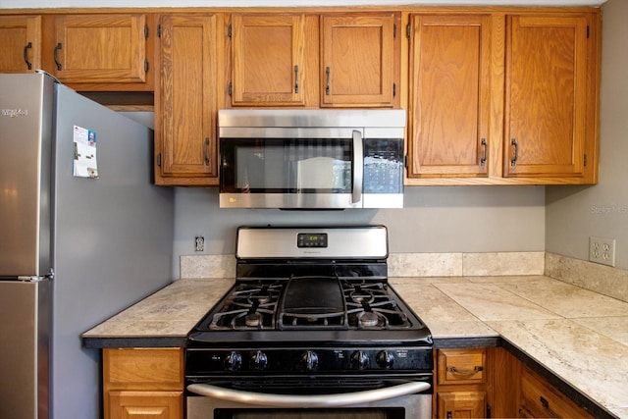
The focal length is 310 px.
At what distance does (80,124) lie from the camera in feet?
3.34

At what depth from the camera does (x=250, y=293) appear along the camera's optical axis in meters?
1.47

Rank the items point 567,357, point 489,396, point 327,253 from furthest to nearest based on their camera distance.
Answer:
point 327,253 → point 489,396 → point 567,357

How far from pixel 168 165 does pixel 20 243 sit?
2.17 feet

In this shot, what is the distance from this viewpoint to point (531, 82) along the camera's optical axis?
145 cm

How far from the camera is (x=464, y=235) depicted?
1782mm

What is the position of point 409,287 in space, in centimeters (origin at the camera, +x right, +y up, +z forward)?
(49, -40, 158)

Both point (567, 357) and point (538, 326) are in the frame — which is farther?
point (538, 326)

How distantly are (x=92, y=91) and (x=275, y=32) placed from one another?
916mm

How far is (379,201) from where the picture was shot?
1380mm

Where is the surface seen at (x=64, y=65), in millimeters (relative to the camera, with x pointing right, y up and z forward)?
(-1157, 668, 1433)

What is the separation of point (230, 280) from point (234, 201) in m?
0.59

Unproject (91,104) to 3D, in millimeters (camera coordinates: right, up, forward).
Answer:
(-772, 365, 1074)

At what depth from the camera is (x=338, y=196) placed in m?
1.37

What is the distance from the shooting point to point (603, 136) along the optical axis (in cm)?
143

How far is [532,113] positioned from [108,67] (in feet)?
6.55

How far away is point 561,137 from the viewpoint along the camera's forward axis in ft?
4.79

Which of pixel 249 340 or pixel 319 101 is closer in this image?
pixel 249 340

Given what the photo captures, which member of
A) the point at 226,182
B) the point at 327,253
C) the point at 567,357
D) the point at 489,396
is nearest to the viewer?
the point at 567,357

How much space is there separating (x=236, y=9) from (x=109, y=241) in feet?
3.84

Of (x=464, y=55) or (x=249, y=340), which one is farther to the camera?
(x=464, y=55)

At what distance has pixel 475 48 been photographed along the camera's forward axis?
1445 mm

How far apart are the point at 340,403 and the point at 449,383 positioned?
15.8 inches
